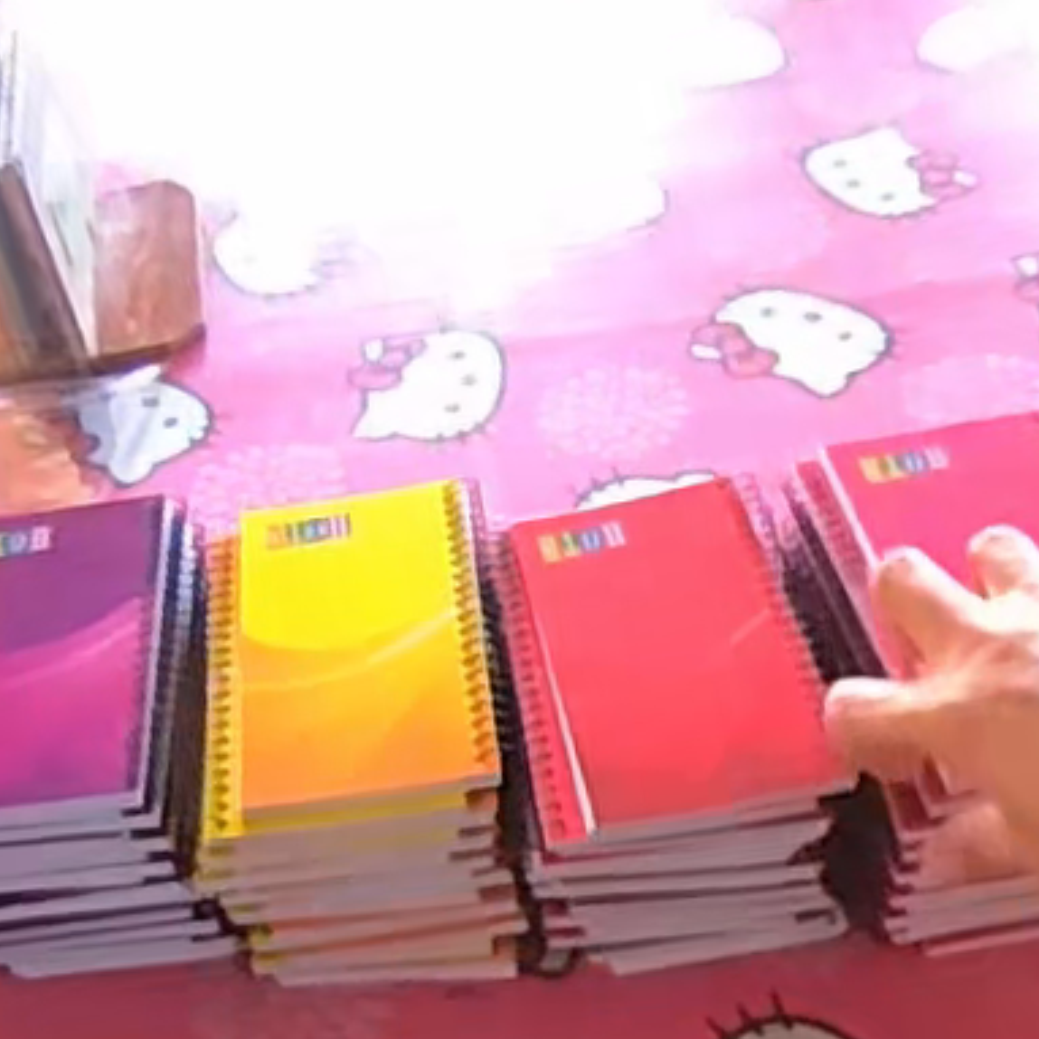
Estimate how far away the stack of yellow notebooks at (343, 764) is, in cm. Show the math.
Opposite edges: (314, 502), (374, 985)
Actual size ≈ 17.0 cm
Size in the image = √((374 − 314)² + (985 − 502)²) = 487 px
Focal length ≈ 1590 px
Distance from the camera = focal length × actual size ÷ size in the image = 1590 × 17.0 ÷ 487 = 55.5 cm
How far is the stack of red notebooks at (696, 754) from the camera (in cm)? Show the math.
Opposite edges: (683, 485), (680, 967)
Actual size ≈ 16.4 cm
Size in the image = √((683 − 680)² + (967 − 485)²) = 482 px
Distance from the camera = focal length × actual size ÷ size in the image = 1590 × 16.4 ÷ 482 = 54.1 cm
